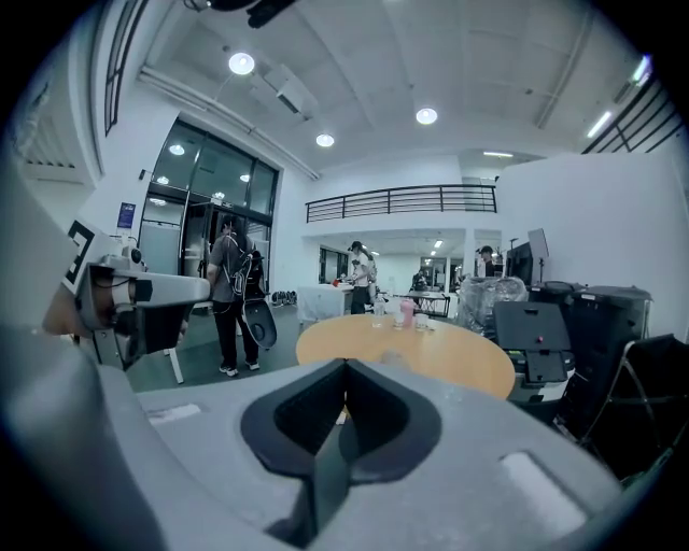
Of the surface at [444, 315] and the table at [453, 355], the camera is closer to the table at [453, 355].
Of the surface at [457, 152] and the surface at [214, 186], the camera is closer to the surface at [214, 186].
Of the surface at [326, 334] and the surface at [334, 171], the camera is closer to the surface at [326, 334].
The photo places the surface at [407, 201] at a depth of 4.5m.
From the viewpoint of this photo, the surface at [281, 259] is 5.0m away.
